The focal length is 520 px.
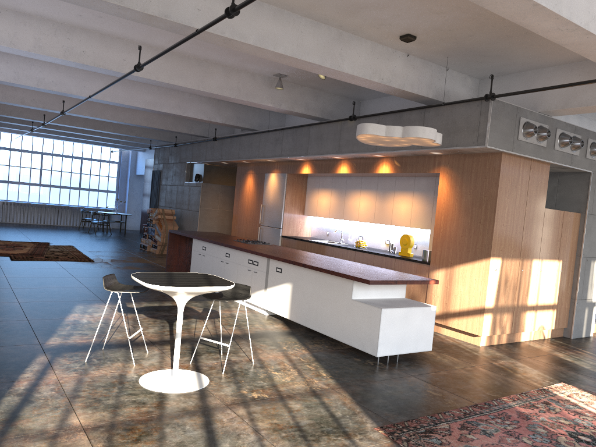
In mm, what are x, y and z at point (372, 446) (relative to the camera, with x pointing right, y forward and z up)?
(384, 3777, -1553)

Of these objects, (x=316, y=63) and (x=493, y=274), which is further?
(x=493, y=274)

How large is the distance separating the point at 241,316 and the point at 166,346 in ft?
6.35

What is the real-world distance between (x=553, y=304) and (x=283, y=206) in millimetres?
5931

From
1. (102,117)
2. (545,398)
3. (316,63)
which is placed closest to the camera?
(545,398)

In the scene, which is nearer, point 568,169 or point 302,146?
point 568,169

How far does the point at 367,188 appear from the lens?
10.1m

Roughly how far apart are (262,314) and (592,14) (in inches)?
225

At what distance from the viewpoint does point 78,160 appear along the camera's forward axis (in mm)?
22259

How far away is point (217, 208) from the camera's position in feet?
47.9

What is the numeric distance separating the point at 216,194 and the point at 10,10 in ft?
26.1

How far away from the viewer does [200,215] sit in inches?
564

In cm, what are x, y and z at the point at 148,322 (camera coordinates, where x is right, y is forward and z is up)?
(-227, 681, -115)

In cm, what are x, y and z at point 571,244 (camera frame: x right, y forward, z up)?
(404, 829, -16)

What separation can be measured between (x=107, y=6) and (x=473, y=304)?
5.79 m

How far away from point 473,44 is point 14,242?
12968 mm

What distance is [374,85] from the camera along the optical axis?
7.08 m

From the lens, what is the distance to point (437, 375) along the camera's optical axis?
223 inches

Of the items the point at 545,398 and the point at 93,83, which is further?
the point at 93,83

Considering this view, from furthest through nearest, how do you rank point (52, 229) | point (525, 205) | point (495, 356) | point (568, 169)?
point (52, 229) → point (568, 169) → point (525, 205) → point (495, 356)

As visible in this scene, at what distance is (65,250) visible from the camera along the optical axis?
43.8 feet

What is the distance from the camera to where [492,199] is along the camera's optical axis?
23.4ft

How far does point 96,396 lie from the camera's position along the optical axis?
4.21 meters
